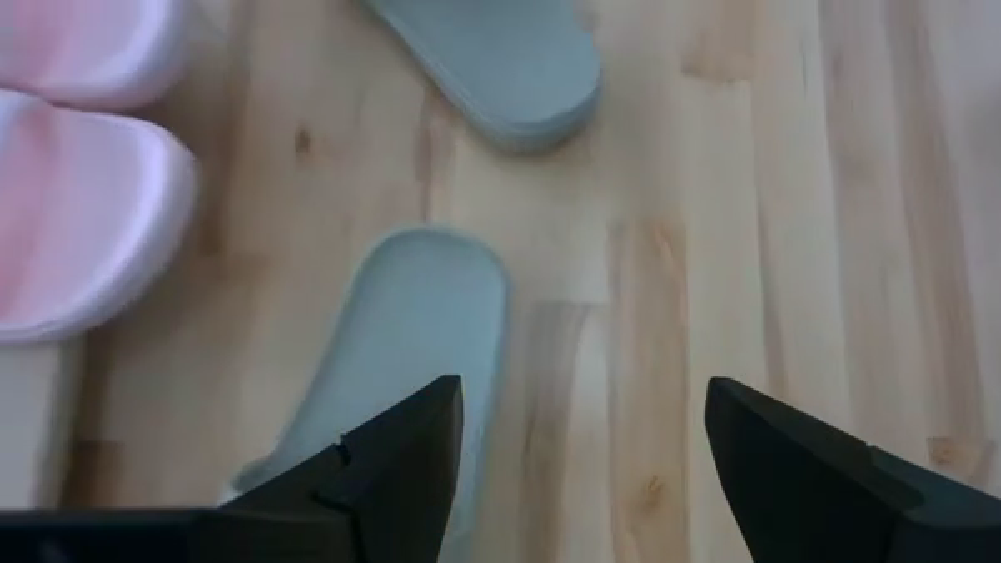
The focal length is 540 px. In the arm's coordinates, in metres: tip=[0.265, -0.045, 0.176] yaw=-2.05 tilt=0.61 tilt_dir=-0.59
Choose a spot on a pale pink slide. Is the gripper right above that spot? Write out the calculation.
Pale pink slide: at (97, 172)
Where the gripper would land: (531, 430)
Error right in the image ~ -0.184 m
Error up in the image ~ 0.099 m
Image right, in the arm's axes = (cos(yaw), sin(yaw)) = (cos(-2.05), sin(-2.05)) = (-0.461, -0.887)
Image up, in the arm's axes = (-sin(yaw), cos(yaw)) = (0.887, -0.461)
Move = error right * image right + error up * image up = -0.184 * (-0.461, -0.887) + 0.099 * (0.887, -0.461) = (0.173, 0.118) m
Goal = tip + move = (0.265, -0.045) + (0.173, 0.118) = (0.438, 0.073) m
Length of the move = sqrt(0.173**2 + 0.118**2) = 0.209 m
Lined up (within 0.02 m)? 0.209 >= 0.02, so no
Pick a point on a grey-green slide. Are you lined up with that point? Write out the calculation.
Grey-green slide: at (423, 317)
Where the gripper would land: (531, 430)
Error right in the image ~ -0.054 m
Error up in the image ~ 0.053 m
Image right, in the arm's axes = (cos(yaw), sin(yaw)) = (cos(-2.05), sin(-2.05)) = (-0.461, -0.887)
Image up, in the arm's axes = (-sin(yaw), cos(yaw)) = (0.887, -0.461)
Move = error right * image right + error up * image up = -0.054 * (-0.461, -0.887) + 0.053 * (0.887, -0.461) = (0.072, 0.023) m
Goal = tip + move = (0.265, -0.045) + (0.072, 0.023) = (0.337, -0.022) m
Length of the move = sqrt(0.072**2 + 0.023**2) = 0.076 m
Lined up (within 0.02 m)? 0.076 >= 0.02, so no
